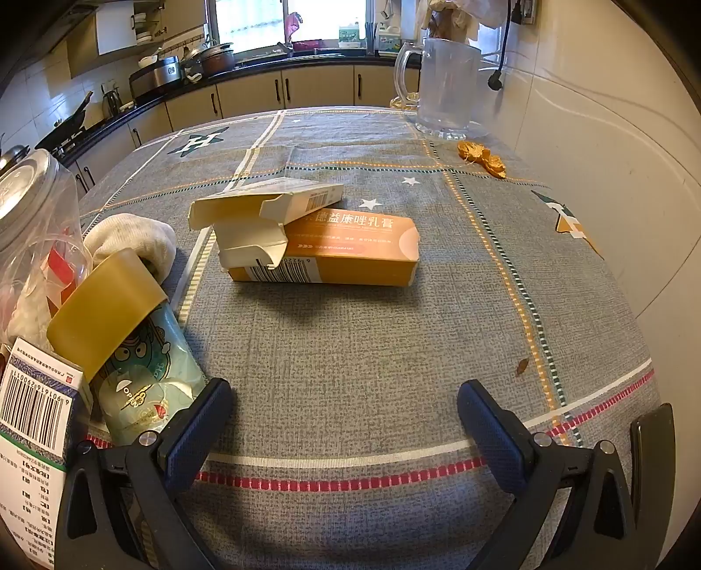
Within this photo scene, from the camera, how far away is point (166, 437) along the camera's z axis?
0.062 meters

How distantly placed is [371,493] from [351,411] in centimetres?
3.7

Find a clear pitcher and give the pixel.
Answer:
(443,88)

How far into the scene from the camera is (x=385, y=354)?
0.123m

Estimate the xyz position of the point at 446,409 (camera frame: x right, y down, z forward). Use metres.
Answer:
(0.044, 0.047, 0.106)

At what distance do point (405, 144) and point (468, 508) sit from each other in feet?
1.110

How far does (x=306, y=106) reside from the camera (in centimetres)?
112.8

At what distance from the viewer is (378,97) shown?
1089mm

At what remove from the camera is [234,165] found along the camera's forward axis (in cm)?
24.7

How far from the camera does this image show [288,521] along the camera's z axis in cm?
7.7

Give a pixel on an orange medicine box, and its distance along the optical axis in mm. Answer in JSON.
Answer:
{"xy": [346, 250], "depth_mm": 125}

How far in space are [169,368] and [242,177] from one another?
20.2 cm

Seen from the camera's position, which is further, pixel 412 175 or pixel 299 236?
pixel 412 175

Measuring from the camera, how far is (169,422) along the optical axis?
0.069 meters

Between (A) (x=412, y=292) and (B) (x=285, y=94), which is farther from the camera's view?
(B) (x=285, y=94)

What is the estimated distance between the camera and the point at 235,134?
1.045ft

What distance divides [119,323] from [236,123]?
1.434ft

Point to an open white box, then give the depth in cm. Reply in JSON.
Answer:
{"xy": [259, 211], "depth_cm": 10.2}

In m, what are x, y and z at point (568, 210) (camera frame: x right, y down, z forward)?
(0.254, -0.105, 0.213)

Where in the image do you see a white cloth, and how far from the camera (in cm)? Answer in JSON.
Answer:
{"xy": [136, 239], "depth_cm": 10.8}

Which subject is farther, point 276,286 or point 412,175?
point 412,175
